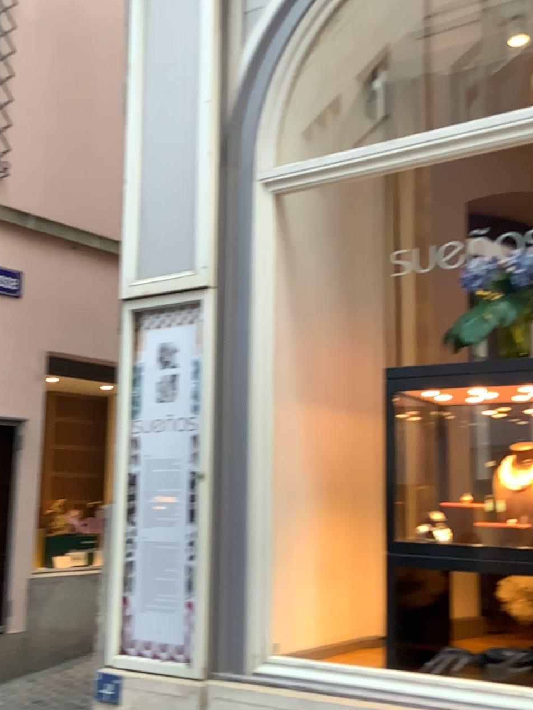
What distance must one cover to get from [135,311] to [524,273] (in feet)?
5.43

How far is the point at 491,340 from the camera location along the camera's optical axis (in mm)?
3460

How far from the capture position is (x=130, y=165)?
407 cm

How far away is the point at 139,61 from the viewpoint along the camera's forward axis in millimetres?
4190

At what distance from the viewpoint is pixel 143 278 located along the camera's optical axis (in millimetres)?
3899

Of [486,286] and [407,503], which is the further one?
[407,503]

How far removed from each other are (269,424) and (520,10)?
2.17 m

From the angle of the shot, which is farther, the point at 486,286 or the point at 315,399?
the point at 315,399

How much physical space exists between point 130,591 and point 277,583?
26.9 inches

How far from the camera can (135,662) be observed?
374 cm

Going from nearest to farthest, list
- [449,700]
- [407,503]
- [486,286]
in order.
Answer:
1. [449,700]
2. [486,286]
3. [407,503]

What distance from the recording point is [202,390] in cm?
373

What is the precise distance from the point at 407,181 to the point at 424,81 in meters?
0.50

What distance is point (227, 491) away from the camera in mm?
3645

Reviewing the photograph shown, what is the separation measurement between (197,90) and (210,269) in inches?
33.5

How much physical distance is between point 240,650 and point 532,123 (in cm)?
232

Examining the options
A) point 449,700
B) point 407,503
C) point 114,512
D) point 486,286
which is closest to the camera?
point 449,700

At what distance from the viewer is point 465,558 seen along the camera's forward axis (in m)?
3.46

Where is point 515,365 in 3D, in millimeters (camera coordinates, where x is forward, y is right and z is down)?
(3433, 967, 42)

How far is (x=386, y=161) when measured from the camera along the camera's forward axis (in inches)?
139

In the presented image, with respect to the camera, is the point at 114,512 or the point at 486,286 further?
the point at 114,512

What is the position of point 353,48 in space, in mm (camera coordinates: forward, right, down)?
(4001, 392, -1392)

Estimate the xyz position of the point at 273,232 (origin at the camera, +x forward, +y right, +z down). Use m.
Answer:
(3.90, 0.03, -0.54)
